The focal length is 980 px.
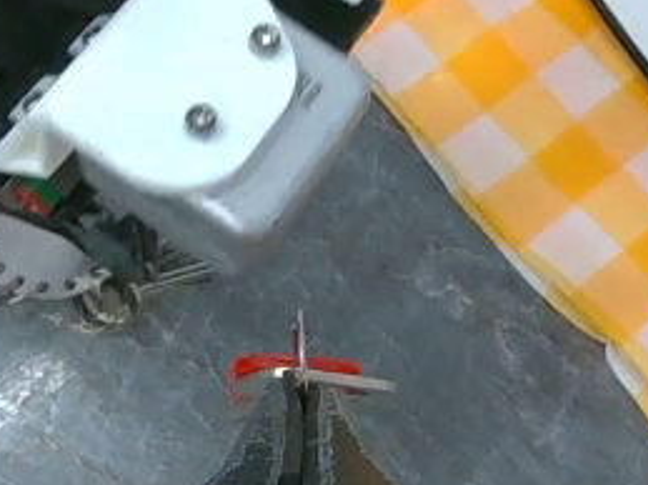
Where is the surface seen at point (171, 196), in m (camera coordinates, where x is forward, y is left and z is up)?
(0.162, 0.025, 0.008)

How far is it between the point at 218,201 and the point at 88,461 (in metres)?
0.198

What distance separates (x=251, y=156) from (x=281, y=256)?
0.199 meters

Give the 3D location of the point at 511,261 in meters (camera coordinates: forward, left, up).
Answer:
(0.365, -0.070, -0.007)

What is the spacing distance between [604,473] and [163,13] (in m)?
0.246

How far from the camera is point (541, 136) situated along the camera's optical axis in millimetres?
376

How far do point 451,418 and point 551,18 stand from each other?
16.7 centimetres

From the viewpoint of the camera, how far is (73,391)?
341 mm

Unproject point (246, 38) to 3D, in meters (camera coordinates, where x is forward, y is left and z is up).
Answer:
(0.169, 0.013, 0.035)

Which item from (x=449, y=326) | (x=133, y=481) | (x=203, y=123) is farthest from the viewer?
(x=449, y=326)

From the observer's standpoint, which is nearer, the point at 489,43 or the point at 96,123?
the point at 96,123

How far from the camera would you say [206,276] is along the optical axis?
356 millimetres

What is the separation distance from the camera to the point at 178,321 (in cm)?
35.1

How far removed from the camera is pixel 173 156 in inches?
6.34

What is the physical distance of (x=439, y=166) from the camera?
37.3 centimetres

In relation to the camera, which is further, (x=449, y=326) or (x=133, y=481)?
(x=449, y=326)

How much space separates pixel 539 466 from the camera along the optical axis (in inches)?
13.46

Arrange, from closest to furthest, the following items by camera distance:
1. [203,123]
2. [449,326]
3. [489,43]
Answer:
[203,123]
[449,326]
[489,43]

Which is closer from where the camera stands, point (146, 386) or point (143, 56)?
point (143, 56)

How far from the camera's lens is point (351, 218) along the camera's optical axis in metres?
0.368

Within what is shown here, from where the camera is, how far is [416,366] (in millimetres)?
351

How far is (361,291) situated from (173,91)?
0.203 meters

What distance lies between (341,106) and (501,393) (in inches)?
7.94
